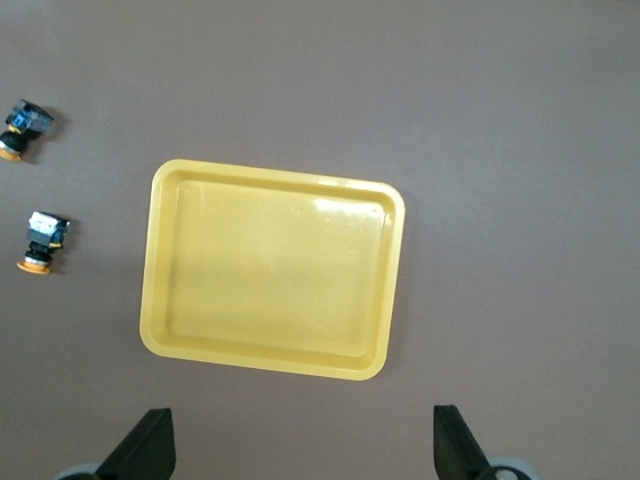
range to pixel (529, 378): 59.7 centimetres
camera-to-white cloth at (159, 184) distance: not found
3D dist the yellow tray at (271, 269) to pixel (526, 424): 41.7 centimetres
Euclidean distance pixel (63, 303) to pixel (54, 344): 6.1 centimetres
